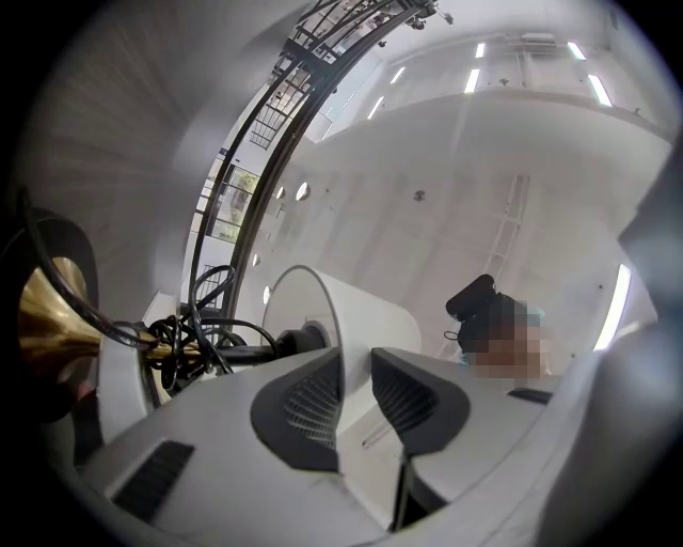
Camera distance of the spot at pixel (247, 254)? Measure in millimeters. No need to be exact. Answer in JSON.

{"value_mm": 721}

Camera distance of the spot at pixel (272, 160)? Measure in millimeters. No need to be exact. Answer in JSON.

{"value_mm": 623}

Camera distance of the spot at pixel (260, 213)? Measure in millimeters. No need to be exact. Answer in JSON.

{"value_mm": 687}

